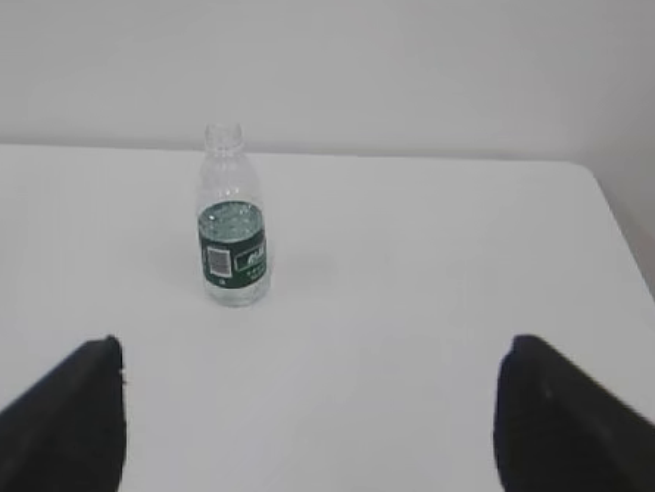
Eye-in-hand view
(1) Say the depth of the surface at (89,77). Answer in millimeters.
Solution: 845 millimeters
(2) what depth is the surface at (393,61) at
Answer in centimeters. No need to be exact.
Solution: 81 centimeters
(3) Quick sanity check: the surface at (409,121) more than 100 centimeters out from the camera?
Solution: no
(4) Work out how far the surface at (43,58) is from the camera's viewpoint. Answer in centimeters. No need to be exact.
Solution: 83 centimeters
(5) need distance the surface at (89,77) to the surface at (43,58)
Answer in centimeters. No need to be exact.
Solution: 5 centimeters
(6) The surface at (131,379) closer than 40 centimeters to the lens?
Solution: no
